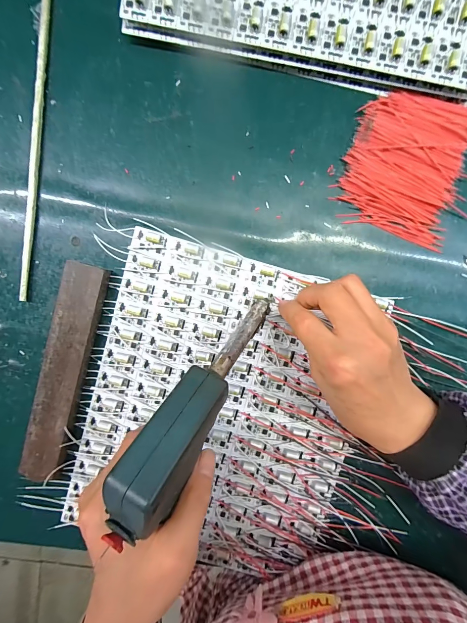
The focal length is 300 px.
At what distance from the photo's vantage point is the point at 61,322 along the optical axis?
265 mm

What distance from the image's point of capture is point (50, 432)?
27.6cm

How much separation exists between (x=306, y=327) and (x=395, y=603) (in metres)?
0.181

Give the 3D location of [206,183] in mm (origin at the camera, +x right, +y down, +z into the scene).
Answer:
(-24, -112, 267)

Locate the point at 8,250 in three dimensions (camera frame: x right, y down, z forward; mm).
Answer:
(-205, -55, 277)

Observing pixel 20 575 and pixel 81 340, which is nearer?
pixel 81 340

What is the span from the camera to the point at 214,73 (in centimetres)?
25.9

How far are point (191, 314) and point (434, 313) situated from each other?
0.730 feet

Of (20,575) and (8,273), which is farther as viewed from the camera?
(20,575)

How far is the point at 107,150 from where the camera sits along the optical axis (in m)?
0.265

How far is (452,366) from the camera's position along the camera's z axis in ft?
0.918

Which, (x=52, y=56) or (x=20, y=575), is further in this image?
(x=20, y=575)

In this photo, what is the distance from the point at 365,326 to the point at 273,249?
112mm

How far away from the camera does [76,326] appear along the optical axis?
0.871 ft

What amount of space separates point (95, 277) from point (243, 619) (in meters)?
0.273

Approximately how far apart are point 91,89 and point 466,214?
1.128 feet

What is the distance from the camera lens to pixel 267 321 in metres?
0.278

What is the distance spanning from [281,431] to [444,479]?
126 mm

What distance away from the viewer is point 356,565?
0.241 meters

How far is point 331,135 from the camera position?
26.5cm

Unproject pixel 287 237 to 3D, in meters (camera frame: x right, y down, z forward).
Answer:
(0.049, -0.066, 0.273)
